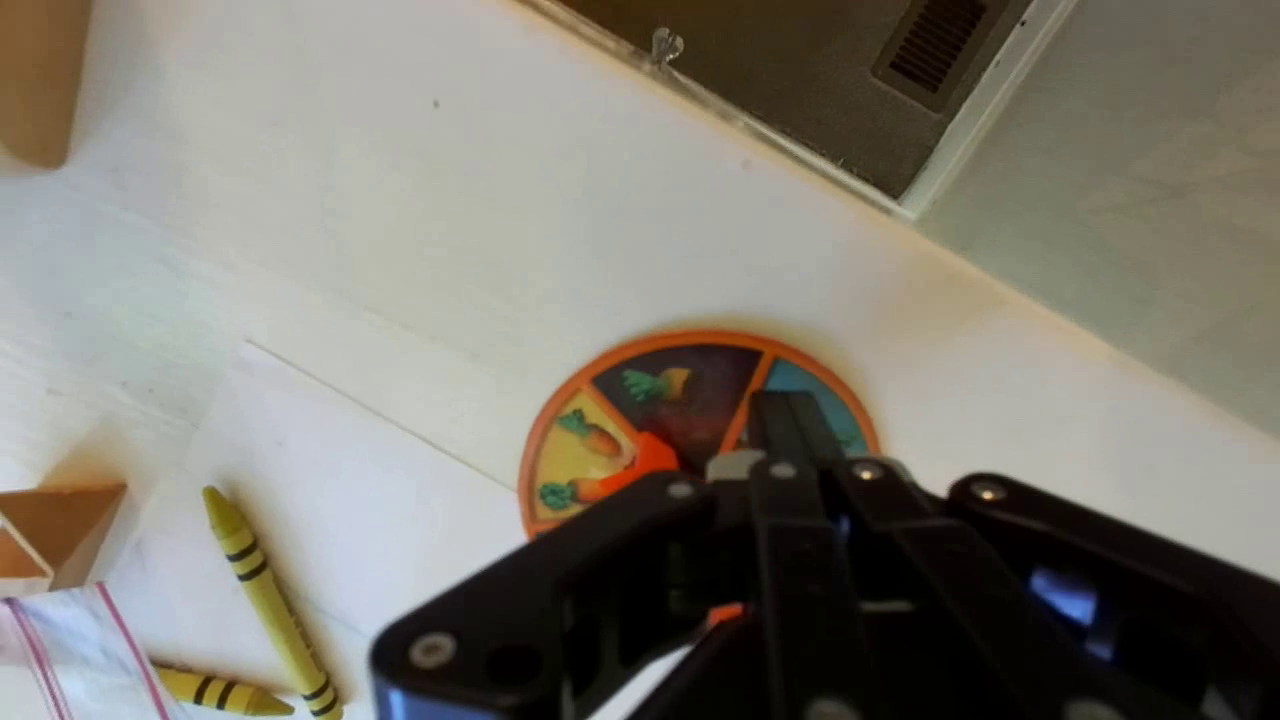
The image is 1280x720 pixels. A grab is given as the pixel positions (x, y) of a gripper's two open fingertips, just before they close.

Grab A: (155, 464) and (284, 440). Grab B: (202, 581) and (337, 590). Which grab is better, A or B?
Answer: B

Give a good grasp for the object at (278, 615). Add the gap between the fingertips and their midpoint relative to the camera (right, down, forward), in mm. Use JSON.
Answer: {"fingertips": [[219, 589], [319, 574]], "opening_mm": 29, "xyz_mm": [-105, 61, 204]}

